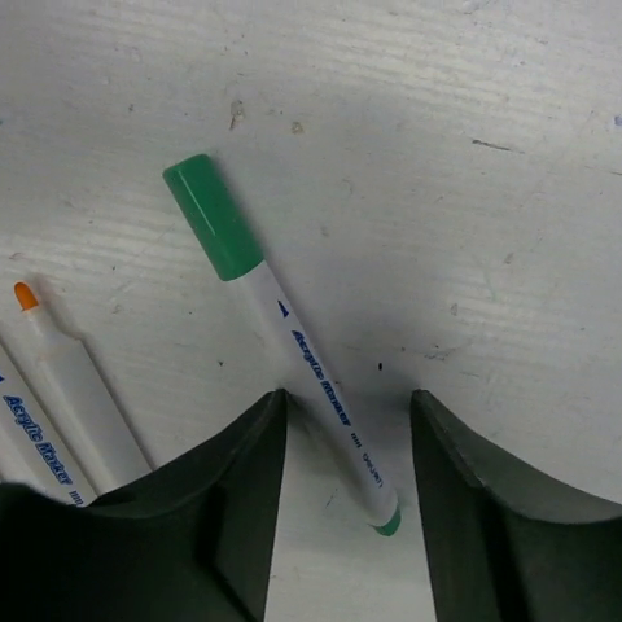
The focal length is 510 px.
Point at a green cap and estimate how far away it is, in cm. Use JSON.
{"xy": [195, 182], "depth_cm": 12.3}
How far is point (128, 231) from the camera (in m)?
0.134
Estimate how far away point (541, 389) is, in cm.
15.0
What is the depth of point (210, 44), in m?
0.119
